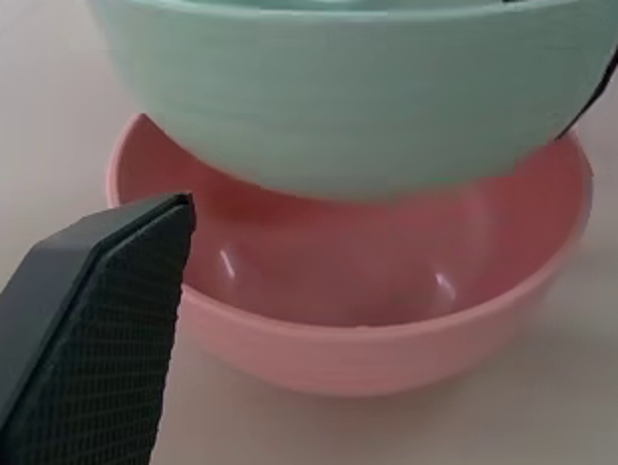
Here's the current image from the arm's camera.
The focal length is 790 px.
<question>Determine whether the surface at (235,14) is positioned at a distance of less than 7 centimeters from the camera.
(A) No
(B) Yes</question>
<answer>A</answer>
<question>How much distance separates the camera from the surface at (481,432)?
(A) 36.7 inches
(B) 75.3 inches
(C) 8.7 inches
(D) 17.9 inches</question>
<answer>C</answer>
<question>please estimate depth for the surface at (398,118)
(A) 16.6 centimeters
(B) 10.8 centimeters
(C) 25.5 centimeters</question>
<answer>A</answer>
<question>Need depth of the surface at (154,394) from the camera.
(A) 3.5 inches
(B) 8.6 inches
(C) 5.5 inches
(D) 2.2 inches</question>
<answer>A</answer>
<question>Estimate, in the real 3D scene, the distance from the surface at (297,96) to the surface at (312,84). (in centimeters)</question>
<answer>0.5 centimeters</answer>
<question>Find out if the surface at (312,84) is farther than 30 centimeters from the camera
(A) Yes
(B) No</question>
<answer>B</answer>
